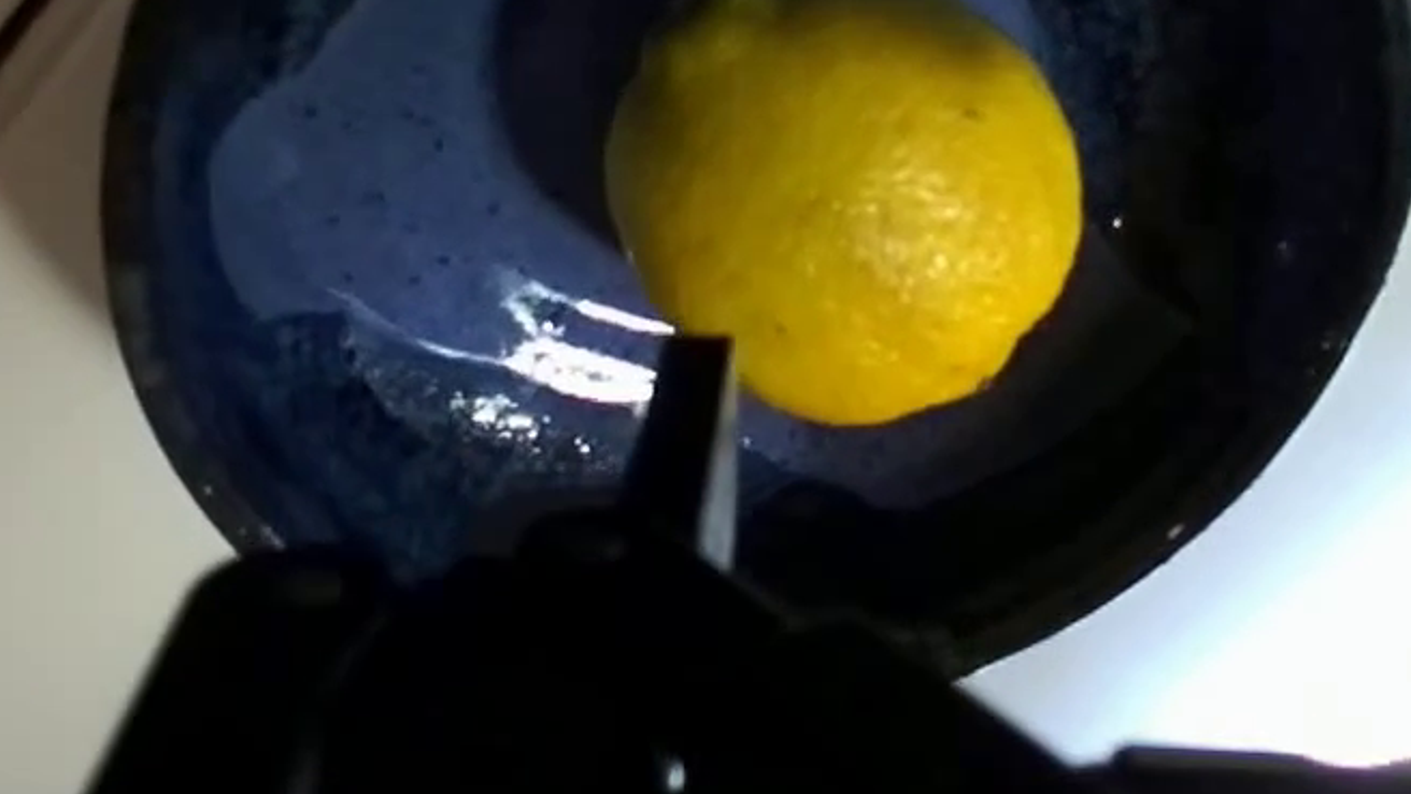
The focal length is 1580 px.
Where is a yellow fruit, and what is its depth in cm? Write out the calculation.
Location: (837, 149)
Endpoints: (657, 36), (1027, 331)
Size in pixels = sqrt((1027 - 657)^2 + (331 - 36)^2) = 473 px
Physical size ≈ 6.7 cm
Distance = focal length * physical size / size in pixels = 1580 * 6.7 / 473 = 22.4 cm
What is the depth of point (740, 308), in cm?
21.8
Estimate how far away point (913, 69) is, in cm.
21.1
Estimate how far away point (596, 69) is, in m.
0.253
